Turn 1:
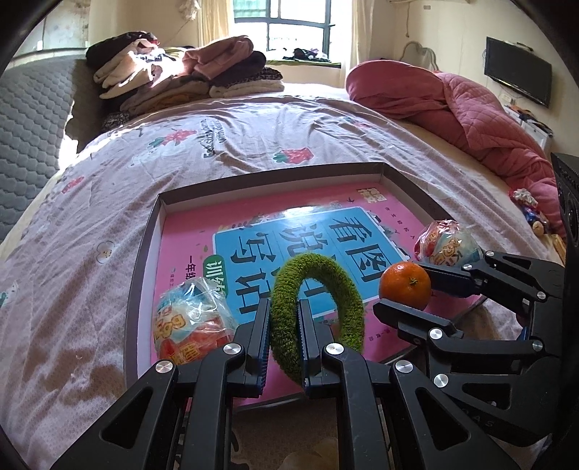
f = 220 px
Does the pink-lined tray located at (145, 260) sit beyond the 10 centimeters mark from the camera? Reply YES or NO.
YES.
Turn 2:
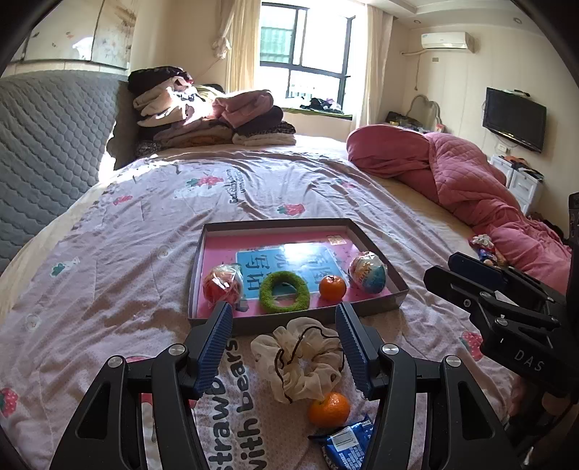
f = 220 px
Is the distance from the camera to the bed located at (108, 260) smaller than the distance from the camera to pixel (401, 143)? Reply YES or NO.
YES.
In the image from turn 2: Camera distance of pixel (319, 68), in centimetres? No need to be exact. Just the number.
268
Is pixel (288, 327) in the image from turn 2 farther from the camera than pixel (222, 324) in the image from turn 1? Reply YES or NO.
YES.
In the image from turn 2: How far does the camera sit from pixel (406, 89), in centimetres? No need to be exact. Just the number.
239
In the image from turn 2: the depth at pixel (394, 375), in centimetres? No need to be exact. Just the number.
6
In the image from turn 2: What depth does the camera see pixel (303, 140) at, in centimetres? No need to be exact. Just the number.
143
